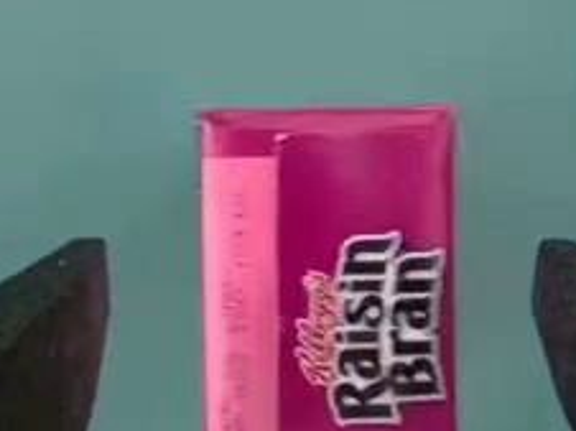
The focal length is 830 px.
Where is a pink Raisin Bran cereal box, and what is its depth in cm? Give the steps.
Pixel: (330, 355)
Endpoints: (205, 328), (452, 325)
Apparent size = sqrt((452 - 205)^2 + (328 - 325)^2) = 247 px
Physical size ≈ 3.9 cm
Distance = focal length * physical size / apparent size = 830 * 3.9 / 247 = 13.1 cm
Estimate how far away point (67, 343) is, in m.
0.09
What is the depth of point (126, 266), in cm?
25.1
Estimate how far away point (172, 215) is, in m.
0.25
